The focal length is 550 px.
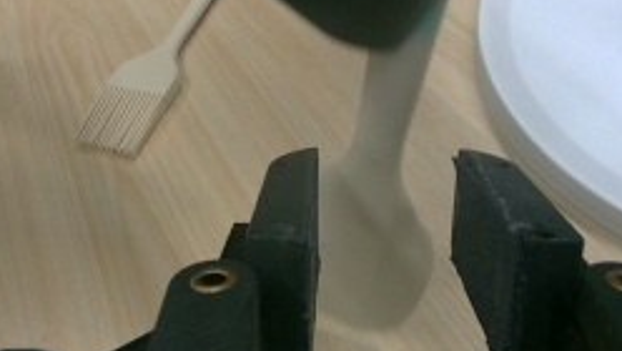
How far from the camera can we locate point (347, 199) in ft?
0.65

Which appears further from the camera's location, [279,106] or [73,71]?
[73,71]

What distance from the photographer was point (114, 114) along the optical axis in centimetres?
23.5

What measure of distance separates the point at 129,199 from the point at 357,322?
0.333 ft

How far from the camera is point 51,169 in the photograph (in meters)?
0.23

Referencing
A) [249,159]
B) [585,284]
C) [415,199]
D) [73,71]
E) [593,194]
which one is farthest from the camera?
[73,71]

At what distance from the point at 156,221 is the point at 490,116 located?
0.435 feet

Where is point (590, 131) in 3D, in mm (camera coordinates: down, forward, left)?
(-15, 184, -97)

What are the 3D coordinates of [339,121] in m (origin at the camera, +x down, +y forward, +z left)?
(-0.022, 0.218, -0.012)

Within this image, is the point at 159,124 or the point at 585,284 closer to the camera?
the point at 585,284

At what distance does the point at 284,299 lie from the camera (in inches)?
2.95

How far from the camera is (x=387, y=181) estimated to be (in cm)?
19.9

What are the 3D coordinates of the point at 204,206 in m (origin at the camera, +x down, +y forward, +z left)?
(0.012, 0.206, 0.039)

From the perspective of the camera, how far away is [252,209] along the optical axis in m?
0.20

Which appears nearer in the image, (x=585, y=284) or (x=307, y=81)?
(x=585, y=284)

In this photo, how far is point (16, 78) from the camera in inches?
10.45

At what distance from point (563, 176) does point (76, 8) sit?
25.2 cm

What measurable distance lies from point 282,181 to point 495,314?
0.04 m

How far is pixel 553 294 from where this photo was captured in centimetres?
7.1

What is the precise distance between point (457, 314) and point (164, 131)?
5.44 inches

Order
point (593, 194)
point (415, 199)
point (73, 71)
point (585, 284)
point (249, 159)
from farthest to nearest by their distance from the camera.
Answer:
point (73, 71) > point (249, 159) > point (415, 199) > point (593, 194) > point (585, 284)

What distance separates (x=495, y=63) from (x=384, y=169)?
6.0cm

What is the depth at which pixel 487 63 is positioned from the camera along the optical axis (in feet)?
0.68
